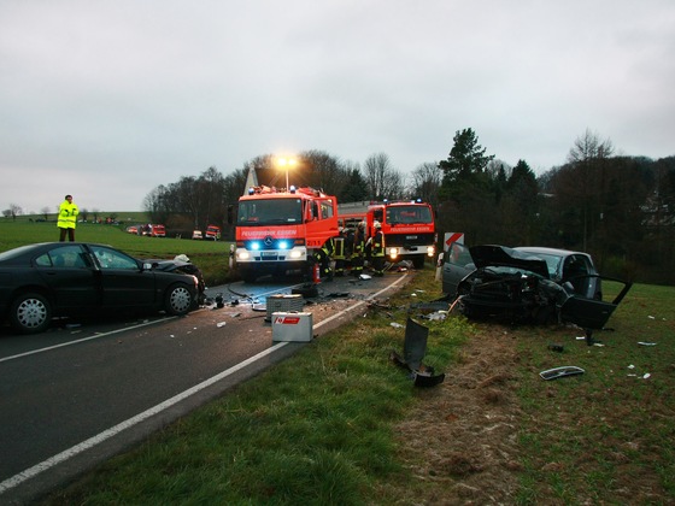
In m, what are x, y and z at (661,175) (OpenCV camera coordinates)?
(31.95, -7.68, 49.98)

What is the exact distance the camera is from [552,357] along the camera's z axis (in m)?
6.78

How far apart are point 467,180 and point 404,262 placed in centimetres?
4374

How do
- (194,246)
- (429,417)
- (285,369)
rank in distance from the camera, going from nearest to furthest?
(429,417)
(285,369)
(194,246)

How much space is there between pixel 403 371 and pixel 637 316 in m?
7.65

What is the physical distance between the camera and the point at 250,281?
15.6 m

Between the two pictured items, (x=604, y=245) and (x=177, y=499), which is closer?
(x=177, y=499)

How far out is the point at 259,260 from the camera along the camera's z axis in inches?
587

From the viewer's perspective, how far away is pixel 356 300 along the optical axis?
38.8 feet

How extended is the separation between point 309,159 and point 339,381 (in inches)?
2800

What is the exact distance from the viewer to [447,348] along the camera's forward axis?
278 inches

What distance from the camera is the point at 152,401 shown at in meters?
4.68

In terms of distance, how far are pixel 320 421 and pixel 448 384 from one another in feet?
6.56

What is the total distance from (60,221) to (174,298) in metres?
8.24

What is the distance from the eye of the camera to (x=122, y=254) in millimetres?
9296

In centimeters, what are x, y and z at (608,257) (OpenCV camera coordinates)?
(2047, 32, 3817)

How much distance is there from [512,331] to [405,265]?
1380 cm

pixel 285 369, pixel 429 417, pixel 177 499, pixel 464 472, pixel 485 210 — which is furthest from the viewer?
pixel 485 210

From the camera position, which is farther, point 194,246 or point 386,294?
point 194,246

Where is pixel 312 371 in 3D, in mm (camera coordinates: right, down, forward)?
(-276, 1318, 5490)

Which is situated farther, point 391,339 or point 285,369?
point 391,339

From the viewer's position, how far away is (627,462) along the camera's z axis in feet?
11.9

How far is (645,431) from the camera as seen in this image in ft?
13.8
